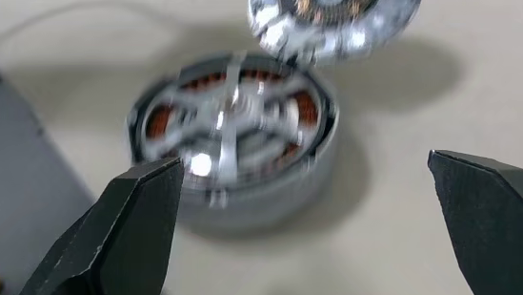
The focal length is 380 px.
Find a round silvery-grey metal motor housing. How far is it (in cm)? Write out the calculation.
Position in the image: (250, 121)
Opposite edges: (132, 153), (336, 133)
Size in pixels = sqrt((336 - 132)^2 + (153 - 133)^2) = 205 px
Physical size: about 8.3 cm
Distance from the camera = focal length * physical size / size in pixels = 380 * 8.3 / 205 = 15.4 cm
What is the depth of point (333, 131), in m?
0.148
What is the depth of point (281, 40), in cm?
18.8
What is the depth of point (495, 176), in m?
0.074
